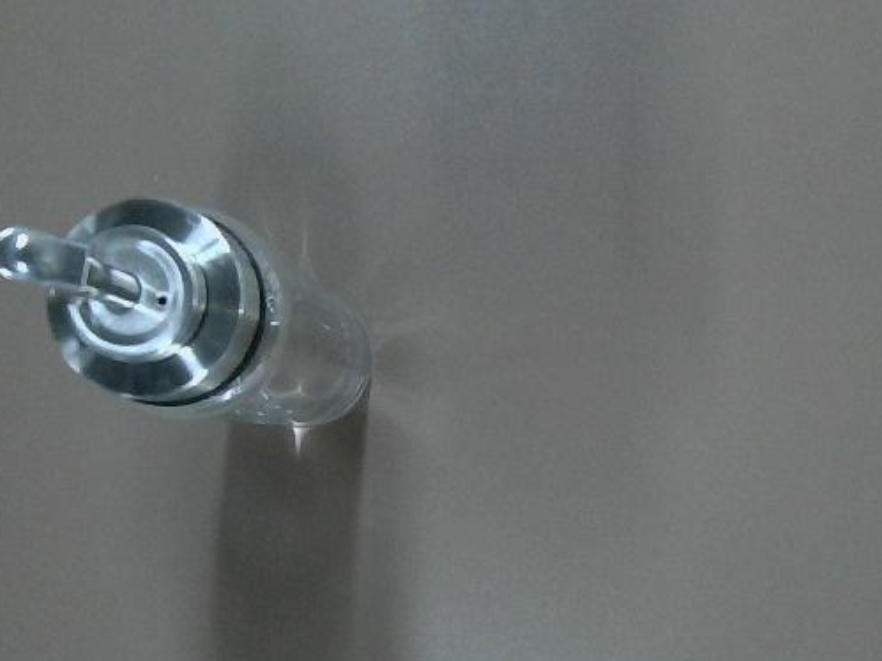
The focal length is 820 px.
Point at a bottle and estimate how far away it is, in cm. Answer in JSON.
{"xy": [177, 308], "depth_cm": 19.9}
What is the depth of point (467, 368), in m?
0.367
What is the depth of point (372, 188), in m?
0.368
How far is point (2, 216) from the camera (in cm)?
37.6
